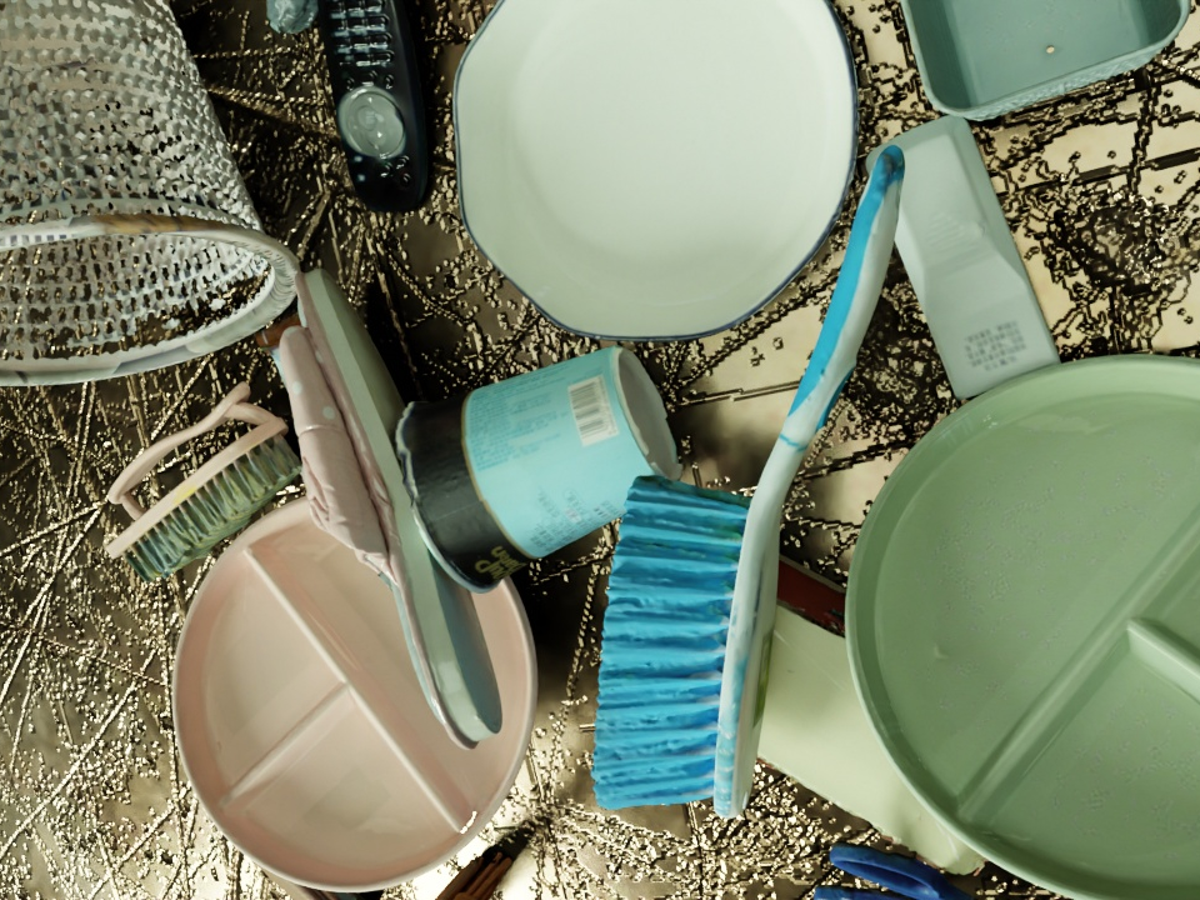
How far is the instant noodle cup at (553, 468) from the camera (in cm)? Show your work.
Edges: (413, 507), (670, 432)
Actual span across the view ≈ 13.9 cm
Span in the image = √((670 - 413)² + (507 - 432)²) = 268 px
Focal length ≈ 1150 px
Depth = focal length × actual span / span in the image = 1150 × 13.9 / 268 = 59.6 cm
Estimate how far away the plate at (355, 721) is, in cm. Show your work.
Edges: (305, 499), (305, 885)
Actual span across the view ≈ 22.6 cm
Span in the image = 885 - 499 = 386 px
Depth = focal length × actual span / span in the image = 1150 × 22.6 / 386 = 67.3 cm
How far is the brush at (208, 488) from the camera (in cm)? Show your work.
Edges: (106, 553), (284, 420)
Actual span across the view ≈ 13.8 cm
Span in the image = √((284 - 106)² + (553 - 420)²) = 222 px
Depth = focal length × actual span / span in the image = 1150 × 13.8 / 222 = 71.5 cm
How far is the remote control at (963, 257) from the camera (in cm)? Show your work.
Edges: (911, 131), (1008, 379)
Actual span across the view ≈ 12.3 cm
Span in the image = √((1008 - 911)² + (379 - 131)²) = 266 px
Depth = focal length × actual span / span in the image = 1150 × 12.3 / 266 = 53.2 cm
